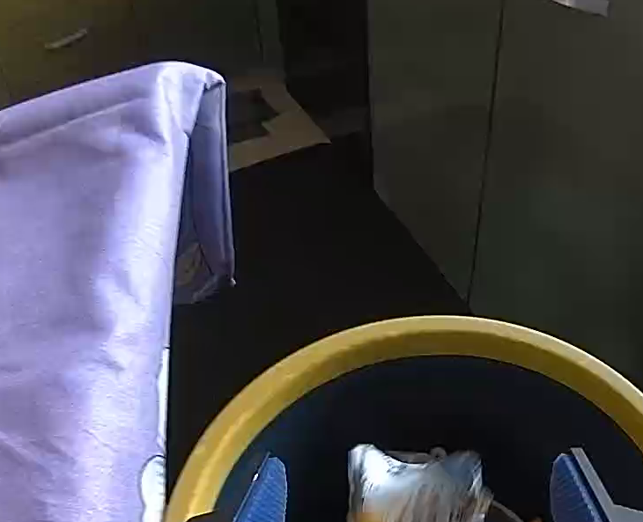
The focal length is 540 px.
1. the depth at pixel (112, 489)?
About 0.176 m from the camera.
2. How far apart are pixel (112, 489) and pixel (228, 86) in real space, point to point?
Straight line: 1.843 m.
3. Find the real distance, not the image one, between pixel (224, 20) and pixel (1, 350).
They're about 1.714 m apart.
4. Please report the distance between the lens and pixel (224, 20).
1.695 m.
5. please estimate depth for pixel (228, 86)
Looks like 1.860 m.
